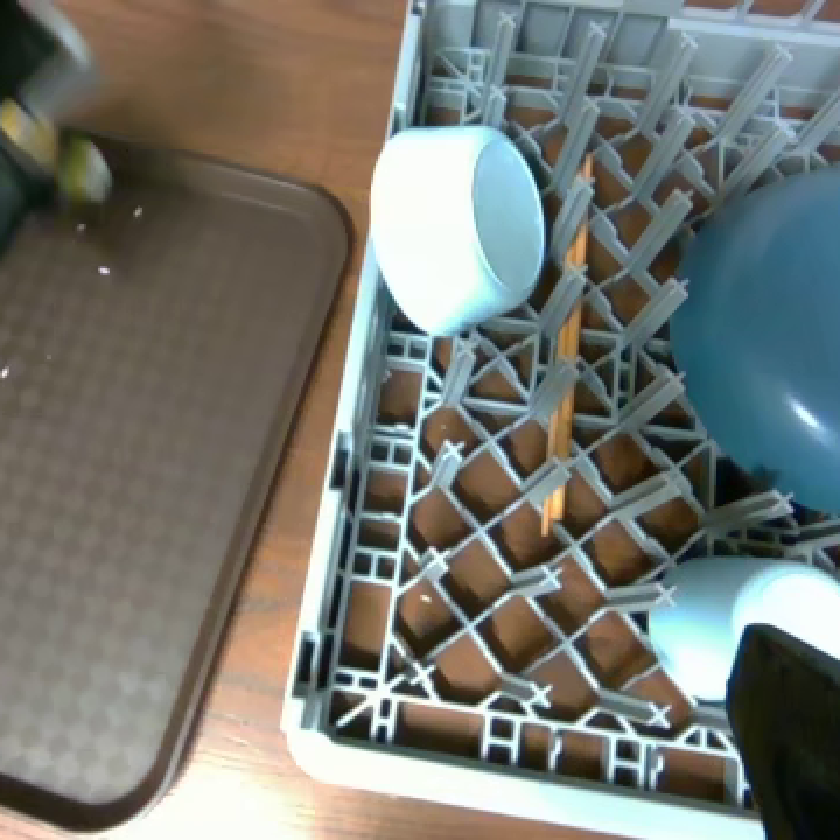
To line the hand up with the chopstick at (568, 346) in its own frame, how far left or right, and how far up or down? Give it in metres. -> Right 0.128 m and down 0.076 m.
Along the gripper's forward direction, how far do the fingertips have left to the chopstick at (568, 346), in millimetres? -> 351 mm.
